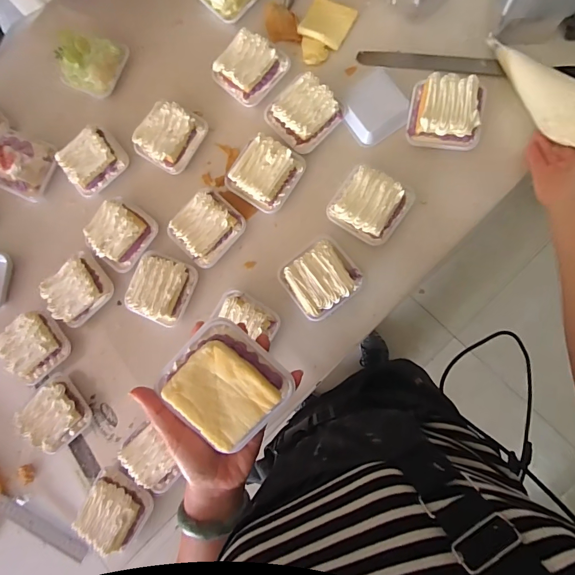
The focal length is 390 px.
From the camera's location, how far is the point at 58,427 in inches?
22.49

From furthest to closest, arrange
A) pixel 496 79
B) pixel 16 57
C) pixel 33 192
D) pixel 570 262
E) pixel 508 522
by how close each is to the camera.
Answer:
pixel 16 57, pixel 33 192, pixel 496 79, pixel 570 262, pixel 508 522

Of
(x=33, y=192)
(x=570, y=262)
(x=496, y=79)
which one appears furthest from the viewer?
(x=33, y=192)

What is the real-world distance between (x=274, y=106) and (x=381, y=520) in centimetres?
52.6

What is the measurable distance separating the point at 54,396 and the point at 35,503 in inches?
7.26

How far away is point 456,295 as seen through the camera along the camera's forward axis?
1.525 meters

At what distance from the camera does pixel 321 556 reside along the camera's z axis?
25.4cm

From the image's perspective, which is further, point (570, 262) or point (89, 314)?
point (89, 314)

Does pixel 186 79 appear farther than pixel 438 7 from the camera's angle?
Yes

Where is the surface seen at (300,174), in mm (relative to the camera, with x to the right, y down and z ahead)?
(19, -167, 580)

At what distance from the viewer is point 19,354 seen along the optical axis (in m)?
0.595

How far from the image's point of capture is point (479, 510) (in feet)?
0.755

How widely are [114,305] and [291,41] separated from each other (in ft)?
1.650

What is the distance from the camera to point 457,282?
4.965 feet

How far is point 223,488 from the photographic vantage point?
0.356m

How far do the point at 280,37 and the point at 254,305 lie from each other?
42.4cm

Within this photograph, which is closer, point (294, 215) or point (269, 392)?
point (269, 392)

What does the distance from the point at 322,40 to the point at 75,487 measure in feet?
2.604

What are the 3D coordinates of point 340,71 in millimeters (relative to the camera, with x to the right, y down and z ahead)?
(82, -332, 601)

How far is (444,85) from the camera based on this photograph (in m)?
0.532

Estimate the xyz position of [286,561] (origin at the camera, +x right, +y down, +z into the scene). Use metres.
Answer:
(-0.001, 0.183, 0.261)

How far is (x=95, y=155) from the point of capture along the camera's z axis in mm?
608

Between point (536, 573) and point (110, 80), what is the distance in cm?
77.9
